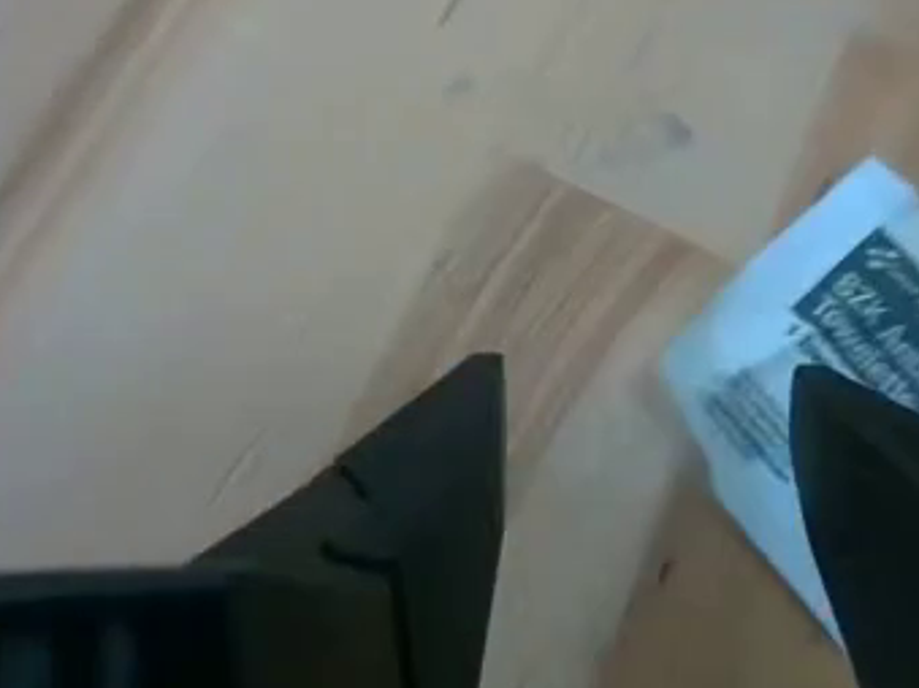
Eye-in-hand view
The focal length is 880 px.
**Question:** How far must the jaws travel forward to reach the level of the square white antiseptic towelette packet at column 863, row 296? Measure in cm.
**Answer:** 2.6 centimetres

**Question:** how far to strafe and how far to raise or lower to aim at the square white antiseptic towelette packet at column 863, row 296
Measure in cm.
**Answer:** 3.3 centimetres to the right / 0.3 centimetres up

